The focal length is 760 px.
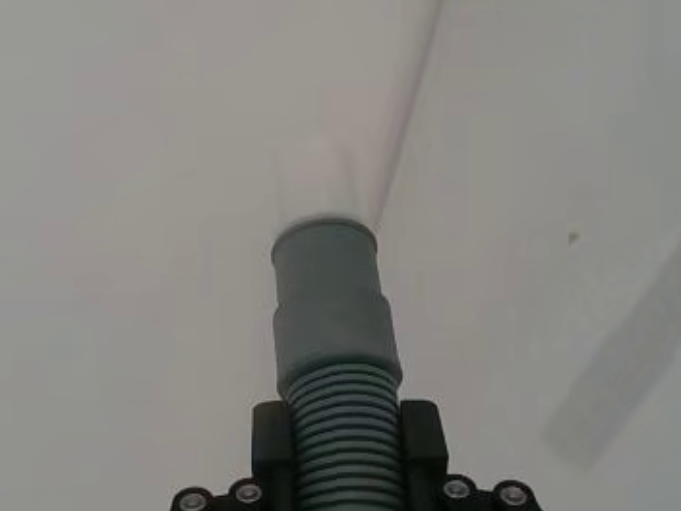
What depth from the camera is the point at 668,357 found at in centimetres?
23.4

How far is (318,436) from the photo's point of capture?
135 millimetres

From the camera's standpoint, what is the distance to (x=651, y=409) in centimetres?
22.8

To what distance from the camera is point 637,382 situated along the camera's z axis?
0.778 feet

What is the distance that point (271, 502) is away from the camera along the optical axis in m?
0.13

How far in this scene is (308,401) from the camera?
14.0 cm

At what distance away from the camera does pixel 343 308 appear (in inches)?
5.79

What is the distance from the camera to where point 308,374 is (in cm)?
14.2
